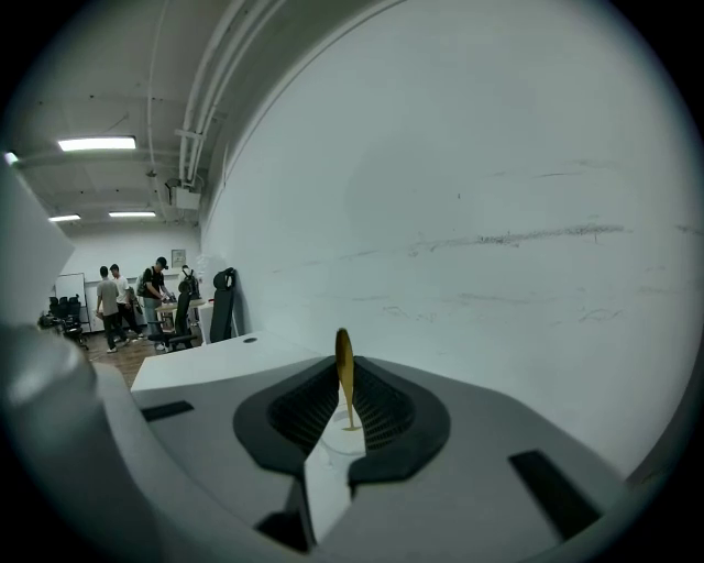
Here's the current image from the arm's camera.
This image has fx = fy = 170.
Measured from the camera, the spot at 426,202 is 29.3 centimeters away.
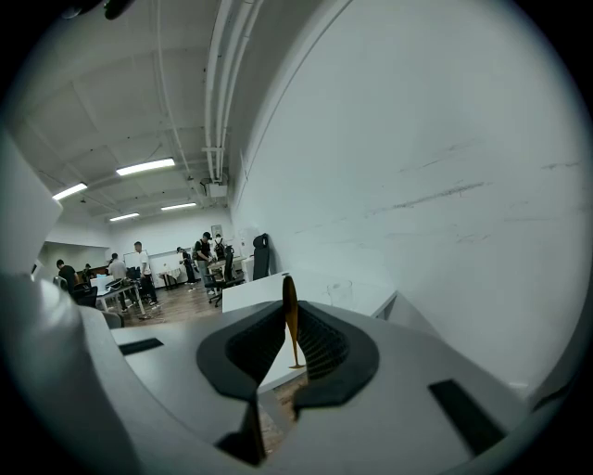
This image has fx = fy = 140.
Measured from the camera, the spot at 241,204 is 308.0 centimeters away.
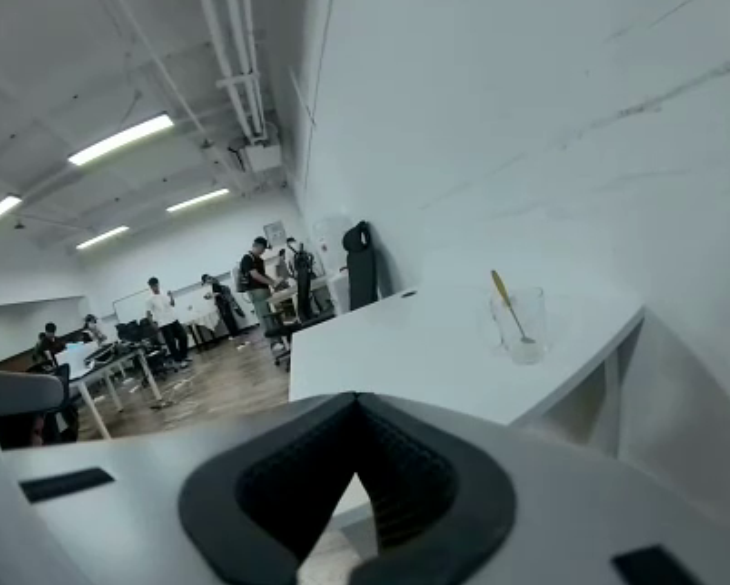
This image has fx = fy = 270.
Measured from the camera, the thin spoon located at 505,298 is 35.8 centimeters away.
